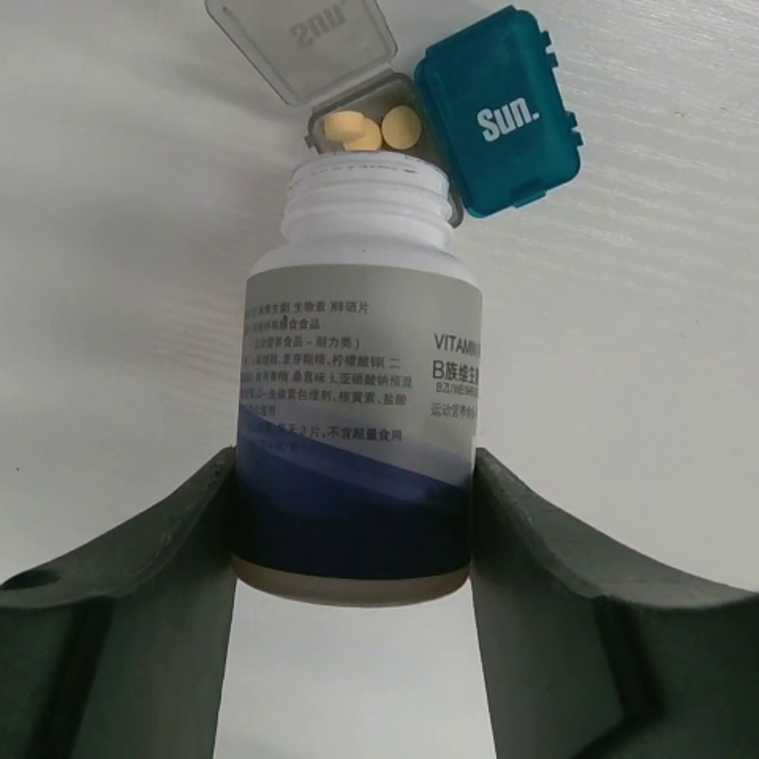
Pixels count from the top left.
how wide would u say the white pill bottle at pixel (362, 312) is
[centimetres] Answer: 4.7
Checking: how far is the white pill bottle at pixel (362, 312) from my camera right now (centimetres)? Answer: 11.0
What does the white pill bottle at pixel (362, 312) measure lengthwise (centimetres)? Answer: 8.5
